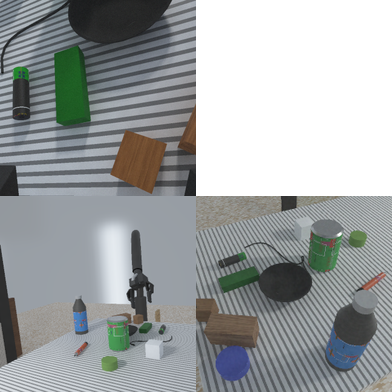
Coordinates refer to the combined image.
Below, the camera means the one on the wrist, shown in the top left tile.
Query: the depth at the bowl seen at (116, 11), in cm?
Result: About 23.3 centimeters from the camera.
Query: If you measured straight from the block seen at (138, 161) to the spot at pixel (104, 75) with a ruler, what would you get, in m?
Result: The distance is about 0.110 meters.
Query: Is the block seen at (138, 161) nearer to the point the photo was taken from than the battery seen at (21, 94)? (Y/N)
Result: Y
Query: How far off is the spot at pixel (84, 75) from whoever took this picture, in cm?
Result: Its depth is about 21.2 centimeters.
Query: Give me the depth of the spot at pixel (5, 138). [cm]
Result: About 22.4 centimeters from the camera.
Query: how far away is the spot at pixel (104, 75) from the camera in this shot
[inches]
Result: Approximately 8.3 inches.
